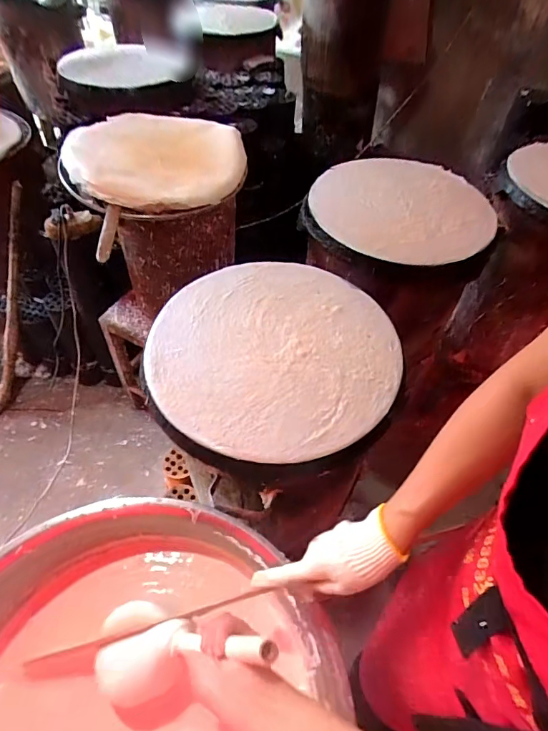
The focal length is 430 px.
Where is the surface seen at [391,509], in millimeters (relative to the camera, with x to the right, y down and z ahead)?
(128, 157, 472)

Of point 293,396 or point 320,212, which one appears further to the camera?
point 320,212

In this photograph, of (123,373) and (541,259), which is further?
(123,373)

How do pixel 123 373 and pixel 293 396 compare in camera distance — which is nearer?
pixel 293 396

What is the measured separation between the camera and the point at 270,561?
0.60m

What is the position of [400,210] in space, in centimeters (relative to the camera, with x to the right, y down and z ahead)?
(26.5, -32.3, 90.2)

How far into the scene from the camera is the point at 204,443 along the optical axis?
556mm

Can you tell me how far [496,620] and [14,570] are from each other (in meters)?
0.57

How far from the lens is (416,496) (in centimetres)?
45.5

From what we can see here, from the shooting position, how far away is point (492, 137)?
2311mm

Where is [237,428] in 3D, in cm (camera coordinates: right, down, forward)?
(-4.8, 8.3, 56.5)

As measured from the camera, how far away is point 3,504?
131.4cm

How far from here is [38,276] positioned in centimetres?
143.0

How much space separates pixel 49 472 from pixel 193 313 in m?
1.01

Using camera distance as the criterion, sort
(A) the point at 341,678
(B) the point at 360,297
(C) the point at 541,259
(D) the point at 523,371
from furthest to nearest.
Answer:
(C) the point at 541,259 → (B) the point at 360,297 → (A) the point at 341,678 → (D) the point at 523,371

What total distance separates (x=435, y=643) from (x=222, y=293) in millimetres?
563

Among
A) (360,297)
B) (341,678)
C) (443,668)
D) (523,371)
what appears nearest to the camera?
(523,371)

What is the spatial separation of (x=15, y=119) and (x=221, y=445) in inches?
58.10

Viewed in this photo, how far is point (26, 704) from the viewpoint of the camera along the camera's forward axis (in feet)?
1.82

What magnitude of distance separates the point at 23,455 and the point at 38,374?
33.3 centimetres

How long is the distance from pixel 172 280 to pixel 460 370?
0.92 m

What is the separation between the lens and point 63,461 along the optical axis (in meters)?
1.41

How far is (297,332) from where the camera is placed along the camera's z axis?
659 mm
